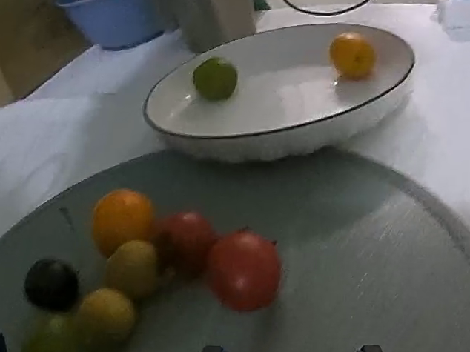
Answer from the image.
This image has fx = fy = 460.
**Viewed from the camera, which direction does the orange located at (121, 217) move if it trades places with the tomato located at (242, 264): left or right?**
right

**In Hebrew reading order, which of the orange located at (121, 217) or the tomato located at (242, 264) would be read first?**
the tomato

